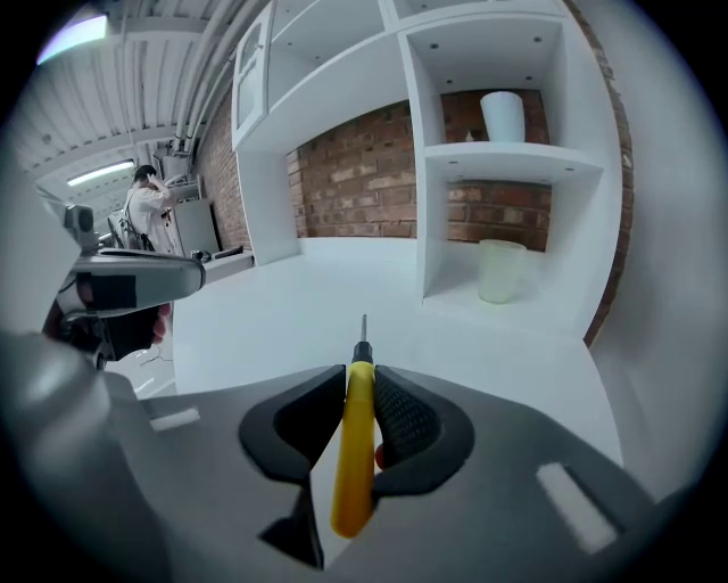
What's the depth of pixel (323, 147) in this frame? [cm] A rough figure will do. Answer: 63 cm
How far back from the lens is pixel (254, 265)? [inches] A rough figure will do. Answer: 47 in
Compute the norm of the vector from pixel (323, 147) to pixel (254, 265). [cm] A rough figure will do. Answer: 99 cm
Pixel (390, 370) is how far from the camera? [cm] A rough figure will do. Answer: 10 cm
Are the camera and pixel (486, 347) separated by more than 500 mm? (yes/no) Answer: no
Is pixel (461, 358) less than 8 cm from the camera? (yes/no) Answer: no
